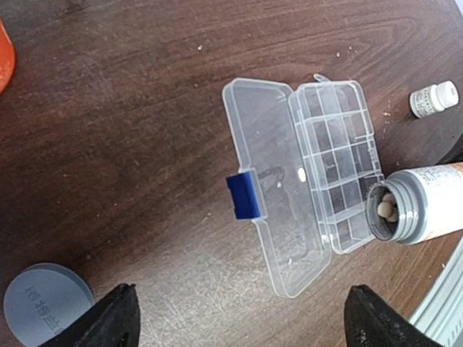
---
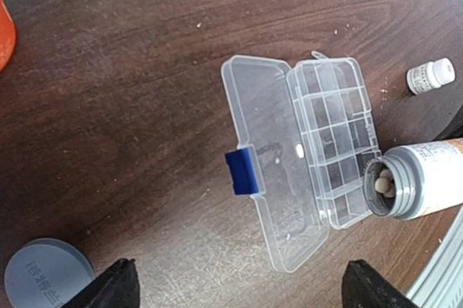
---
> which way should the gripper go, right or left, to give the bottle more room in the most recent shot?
left
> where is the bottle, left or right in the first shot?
right
